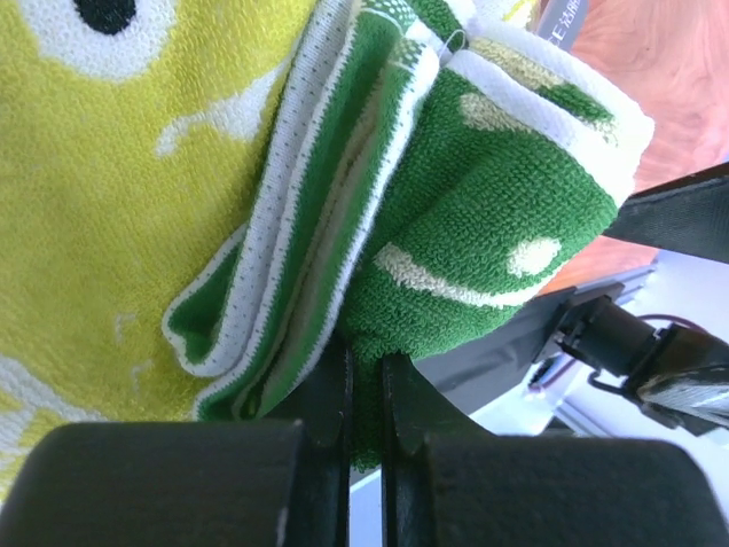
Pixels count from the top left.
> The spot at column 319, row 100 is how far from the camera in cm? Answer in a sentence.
Its depth is about 9.2cm.
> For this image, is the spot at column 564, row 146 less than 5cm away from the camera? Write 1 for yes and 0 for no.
0
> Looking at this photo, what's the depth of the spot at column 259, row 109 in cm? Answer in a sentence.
Its depth is about 8.8cm.
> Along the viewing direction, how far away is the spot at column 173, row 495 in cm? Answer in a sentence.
I'd estimate 3.0cm.
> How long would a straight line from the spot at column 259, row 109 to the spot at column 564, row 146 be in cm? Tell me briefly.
Straight line: 6.3cm.
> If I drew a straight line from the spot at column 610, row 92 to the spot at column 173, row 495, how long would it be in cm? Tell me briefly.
Close to 10.9cm.
